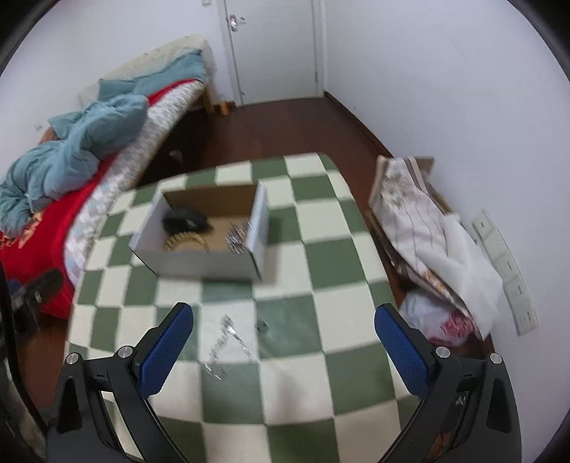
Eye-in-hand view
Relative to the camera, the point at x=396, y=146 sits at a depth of 102.0 cm.
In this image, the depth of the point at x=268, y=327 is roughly 25.4 cm.
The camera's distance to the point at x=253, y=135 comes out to 148.9 cm.
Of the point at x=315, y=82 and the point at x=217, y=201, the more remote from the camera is the point at x=315, y=82.
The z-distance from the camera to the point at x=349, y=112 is 152.4 cm.
